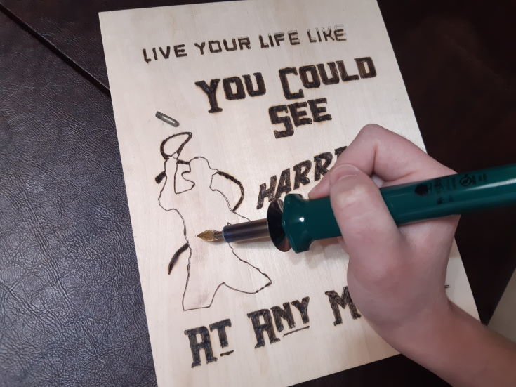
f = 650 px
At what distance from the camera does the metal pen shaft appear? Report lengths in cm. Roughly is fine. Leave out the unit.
40
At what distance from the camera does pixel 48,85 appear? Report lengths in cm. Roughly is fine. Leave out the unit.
44
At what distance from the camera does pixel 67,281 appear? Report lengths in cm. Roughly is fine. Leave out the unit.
41
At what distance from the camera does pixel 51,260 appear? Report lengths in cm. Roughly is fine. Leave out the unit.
41
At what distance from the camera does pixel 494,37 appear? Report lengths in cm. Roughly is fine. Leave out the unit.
51
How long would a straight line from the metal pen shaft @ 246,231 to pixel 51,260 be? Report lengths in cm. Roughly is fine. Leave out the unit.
12
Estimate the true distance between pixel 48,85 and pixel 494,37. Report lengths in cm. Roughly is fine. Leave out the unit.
34
